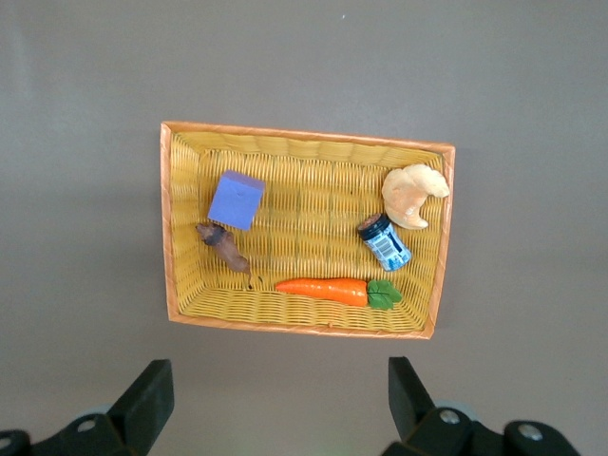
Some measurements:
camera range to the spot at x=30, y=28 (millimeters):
511
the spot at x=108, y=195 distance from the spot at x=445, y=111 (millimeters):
520
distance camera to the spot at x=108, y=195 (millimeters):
557
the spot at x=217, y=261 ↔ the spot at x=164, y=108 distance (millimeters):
239
